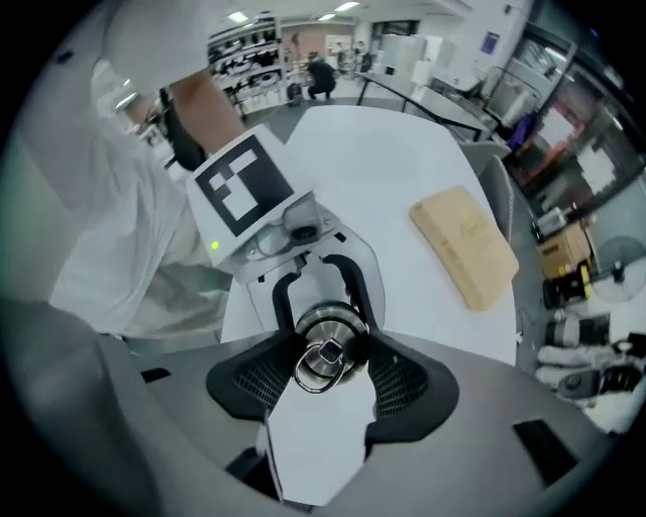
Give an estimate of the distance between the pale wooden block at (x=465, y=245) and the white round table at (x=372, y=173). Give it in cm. 25 centimeters
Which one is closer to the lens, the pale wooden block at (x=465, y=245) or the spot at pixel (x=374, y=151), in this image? the pale wooden block at (x=465, y=245)
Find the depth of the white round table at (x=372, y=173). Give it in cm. 32 centimeters
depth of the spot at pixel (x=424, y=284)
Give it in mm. 234 millimeters
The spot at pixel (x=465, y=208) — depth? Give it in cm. 24 centimeters
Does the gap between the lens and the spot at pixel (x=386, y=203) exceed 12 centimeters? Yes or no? yes
